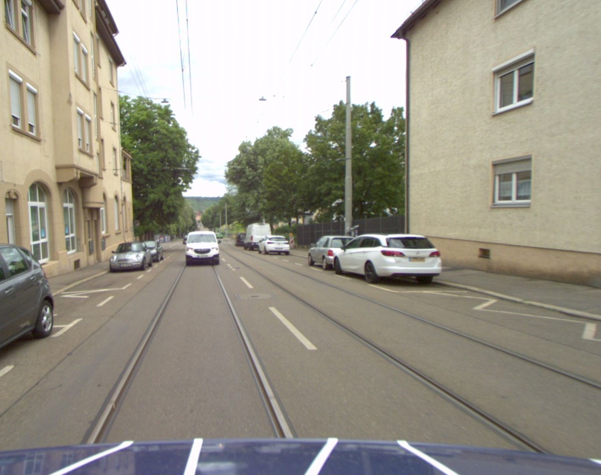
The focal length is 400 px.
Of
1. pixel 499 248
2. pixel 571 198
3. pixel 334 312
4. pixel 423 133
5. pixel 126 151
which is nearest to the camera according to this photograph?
pixel 334 312

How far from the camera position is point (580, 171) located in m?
11.3

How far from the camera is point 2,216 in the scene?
10.2m

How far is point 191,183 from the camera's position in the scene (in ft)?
139

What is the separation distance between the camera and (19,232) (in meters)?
11.5

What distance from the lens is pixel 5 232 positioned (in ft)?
34.5

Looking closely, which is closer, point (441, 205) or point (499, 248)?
point (499, 248)

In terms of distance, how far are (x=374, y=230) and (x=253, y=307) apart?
1439 centimetres

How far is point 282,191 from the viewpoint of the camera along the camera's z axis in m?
45.1

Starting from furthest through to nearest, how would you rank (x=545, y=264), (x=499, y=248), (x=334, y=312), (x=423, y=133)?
1. (x=423, y=133)
2. (x=499, y=248)
3. (x=545, y=264)
4. (x=334, y=312)

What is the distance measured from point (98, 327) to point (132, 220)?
1126 inches

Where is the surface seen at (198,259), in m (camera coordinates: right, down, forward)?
(-5.32, 1.12, 19.72)

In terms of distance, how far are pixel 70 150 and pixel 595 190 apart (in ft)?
54.5

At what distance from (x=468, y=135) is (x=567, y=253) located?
16.7 ft

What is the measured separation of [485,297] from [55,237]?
1476 centimetres

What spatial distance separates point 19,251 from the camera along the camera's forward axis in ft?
37.7

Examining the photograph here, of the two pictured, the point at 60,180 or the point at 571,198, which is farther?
the point at 60,180

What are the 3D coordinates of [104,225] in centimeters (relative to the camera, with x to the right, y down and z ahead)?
(-1299, -79, 2392)

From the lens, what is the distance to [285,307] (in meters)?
8.86

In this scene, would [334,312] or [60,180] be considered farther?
[60,180]

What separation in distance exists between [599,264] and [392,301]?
465 cm

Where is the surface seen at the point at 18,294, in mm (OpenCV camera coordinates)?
(-3945, 809, 4781)

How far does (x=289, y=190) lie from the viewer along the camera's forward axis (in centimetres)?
4976
